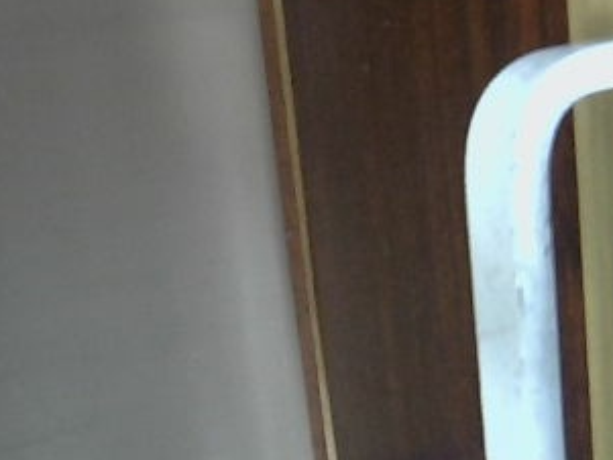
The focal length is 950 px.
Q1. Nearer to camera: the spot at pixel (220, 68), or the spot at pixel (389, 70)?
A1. spot at pixel (389, 70)

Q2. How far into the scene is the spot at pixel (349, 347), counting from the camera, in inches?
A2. 11.8

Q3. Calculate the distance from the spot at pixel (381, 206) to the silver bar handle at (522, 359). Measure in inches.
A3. 3.9

